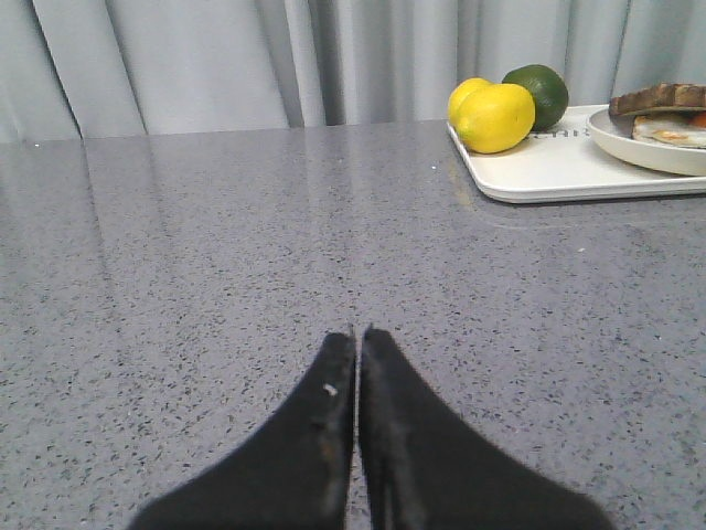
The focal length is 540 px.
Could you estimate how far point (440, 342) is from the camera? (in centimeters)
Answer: 25.6 centimeters.
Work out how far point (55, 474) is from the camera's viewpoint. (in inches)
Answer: 8.0 inches.
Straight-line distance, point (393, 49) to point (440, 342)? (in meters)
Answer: 0.529 meters.
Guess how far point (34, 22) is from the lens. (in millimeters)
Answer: 659 millimeters.
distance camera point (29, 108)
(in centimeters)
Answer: 70.5 centimeters.
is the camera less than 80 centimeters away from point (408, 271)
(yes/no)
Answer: Yes.
